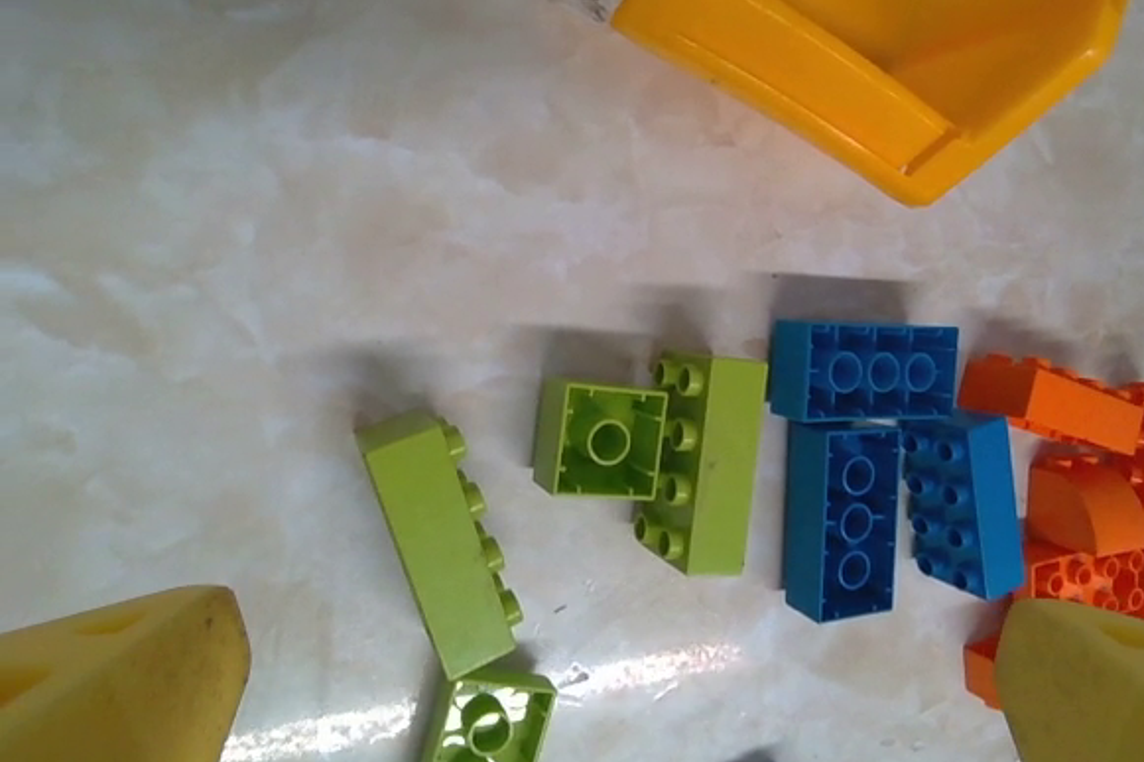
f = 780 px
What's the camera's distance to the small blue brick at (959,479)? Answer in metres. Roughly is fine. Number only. 0.27
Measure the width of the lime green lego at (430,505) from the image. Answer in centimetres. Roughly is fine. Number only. 2
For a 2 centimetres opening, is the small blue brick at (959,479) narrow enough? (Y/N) N
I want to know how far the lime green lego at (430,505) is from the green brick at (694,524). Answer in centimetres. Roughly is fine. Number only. 8
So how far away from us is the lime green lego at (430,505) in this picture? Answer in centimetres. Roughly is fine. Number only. 19
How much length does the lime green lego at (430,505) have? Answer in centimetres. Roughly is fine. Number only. 7
